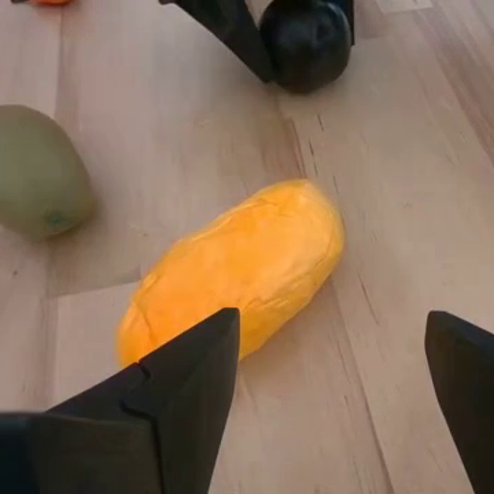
1. Would the yellow oblong fruit at <253, 265> need a longer hook than the dark ball at <305, 25> to pull it in to the camera?
No
2. Would the dark ball at <305, 25> need a longer hook than the yellow oblong fruit at <253, 265> to pull it in to the camera?
Yes
